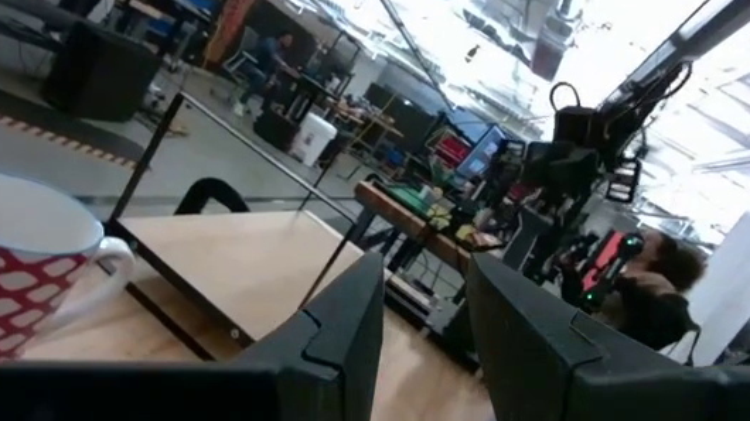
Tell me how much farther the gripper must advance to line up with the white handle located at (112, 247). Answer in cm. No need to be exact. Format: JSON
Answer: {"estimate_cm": 16}
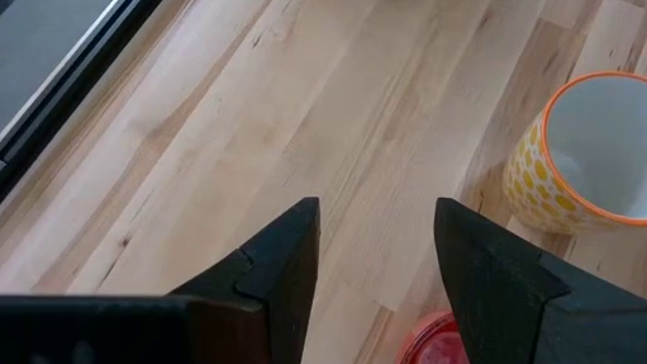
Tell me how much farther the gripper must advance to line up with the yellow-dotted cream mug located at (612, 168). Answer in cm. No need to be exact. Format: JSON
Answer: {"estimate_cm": 16}
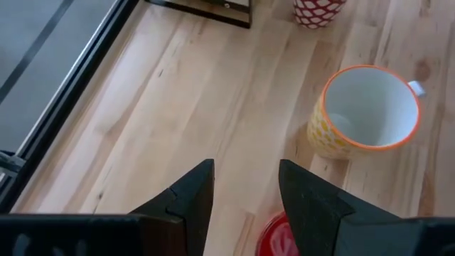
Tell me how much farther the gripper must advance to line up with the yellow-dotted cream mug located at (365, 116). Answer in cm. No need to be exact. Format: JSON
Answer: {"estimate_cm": 17}
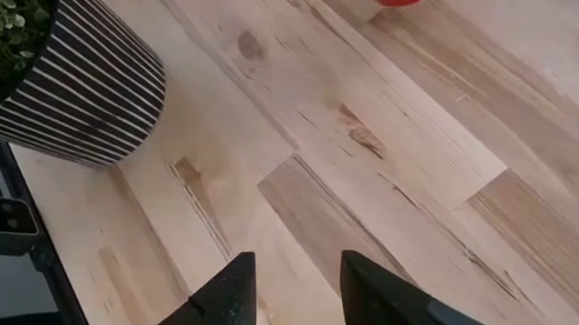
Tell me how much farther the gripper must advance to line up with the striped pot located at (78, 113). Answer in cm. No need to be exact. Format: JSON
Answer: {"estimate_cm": 18}
